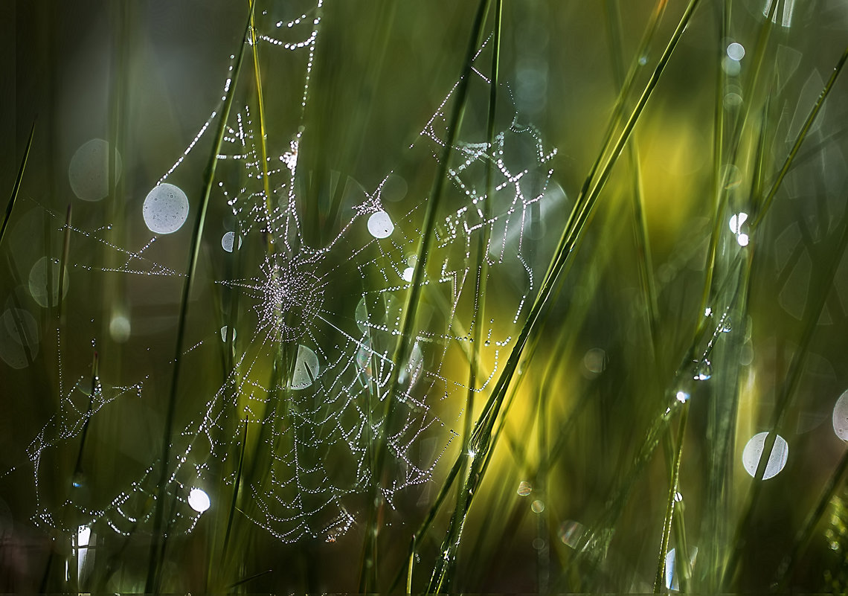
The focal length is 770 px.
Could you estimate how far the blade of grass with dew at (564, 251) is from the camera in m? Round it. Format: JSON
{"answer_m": 0.19}
